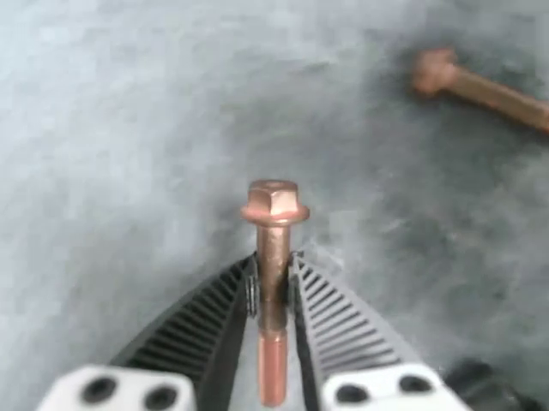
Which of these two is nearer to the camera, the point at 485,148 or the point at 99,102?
the point at 485,148

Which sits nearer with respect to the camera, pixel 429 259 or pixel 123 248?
pixel 429 259

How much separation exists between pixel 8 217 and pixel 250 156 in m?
0.130

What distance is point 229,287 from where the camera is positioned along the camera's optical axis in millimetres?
116

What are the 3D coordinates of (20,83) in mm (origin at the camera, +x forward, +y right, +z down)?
(186, -122, -59)

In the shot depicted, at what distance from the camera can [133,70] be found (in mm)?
171

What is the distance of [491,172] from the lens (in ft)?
0.461

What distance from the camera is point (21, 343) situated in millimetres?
195

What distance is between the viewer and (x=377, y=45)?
14.7 centimetres

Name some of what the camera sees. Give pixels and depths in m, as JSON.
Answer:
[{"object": "bolt", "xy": [274, 210], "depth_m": 0.120}]

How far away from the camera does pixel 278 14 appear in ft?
0.508

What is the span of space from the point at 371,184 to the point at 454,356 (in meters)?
0.072

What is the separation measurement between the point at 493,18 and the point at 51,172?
196mm

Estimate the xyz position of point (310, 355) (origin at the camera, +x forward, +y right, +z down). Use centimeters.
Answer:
(8.6, 0.8, 3.3)

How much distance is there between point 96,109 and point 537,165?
0.181 meters

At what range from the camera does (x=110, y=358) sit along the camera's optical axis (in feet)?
0.597

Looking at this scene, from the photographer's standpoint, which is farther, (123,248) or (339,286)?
(123,248)

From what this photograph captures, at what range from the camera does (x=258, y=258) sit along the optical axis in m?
0.130
